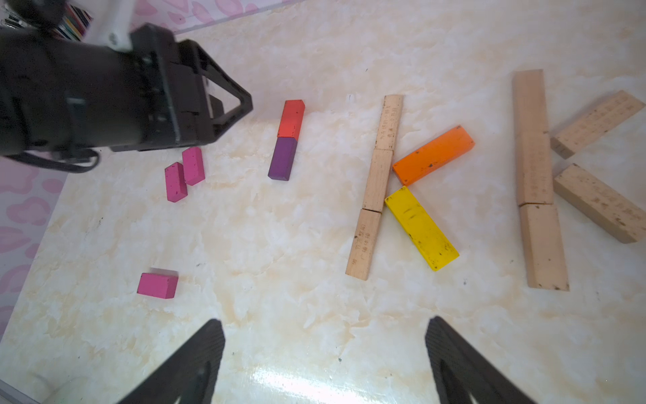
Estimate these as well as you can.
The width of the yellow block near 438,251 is three centimetres.
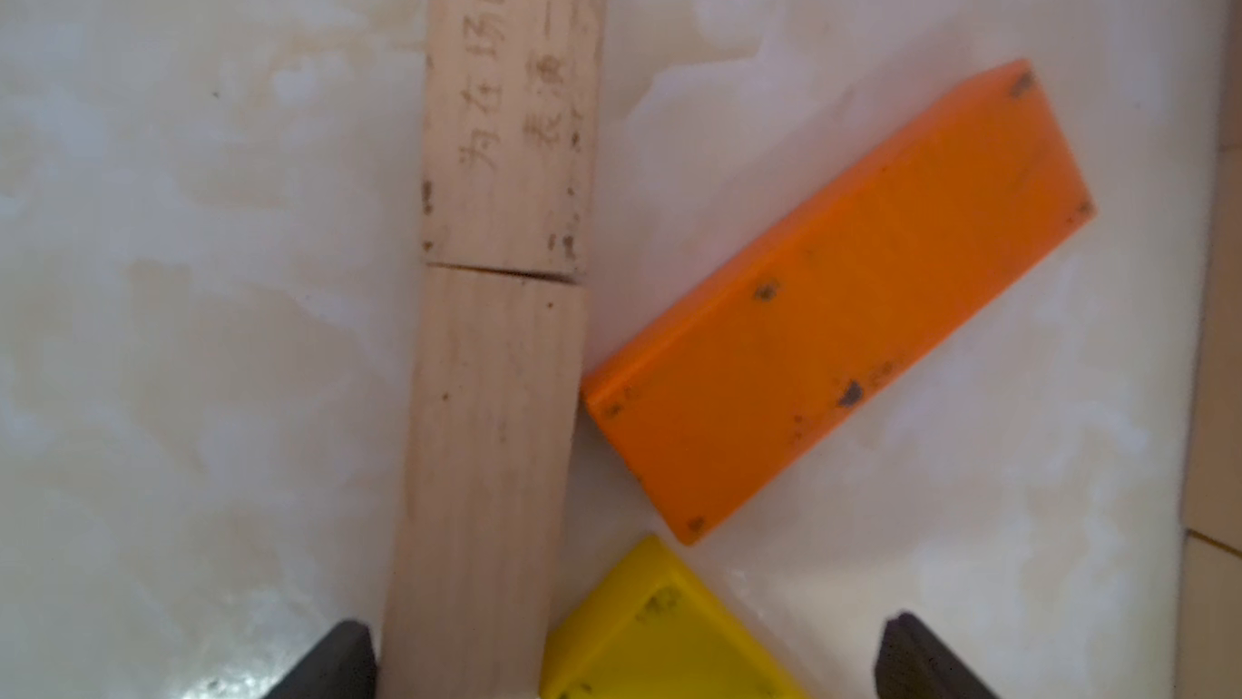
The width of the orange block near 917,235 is three centimetres.
